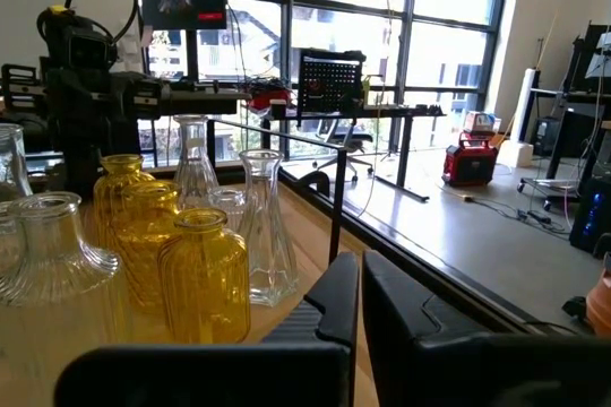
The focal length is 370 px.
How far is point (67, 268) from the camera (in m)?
0.190
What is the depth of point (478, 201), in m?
3.409
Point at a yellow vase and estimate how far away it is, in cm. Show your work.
Location: (121, 164)
Edge pixels: (96, 227), (134, 155)
Apparent span = sqrt((134 - 96)**2 + (227 - 155)**2) = 81 px
Physical span ~ 7.4 cm
Distance from the camera = focal length * physical span / apparent span = 370 * 7.4 / 81 = 33.8 cm
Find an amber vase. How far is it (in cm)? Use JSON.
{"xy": [144, 227], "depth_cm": 27.2}
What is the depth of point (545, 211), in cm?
321.6
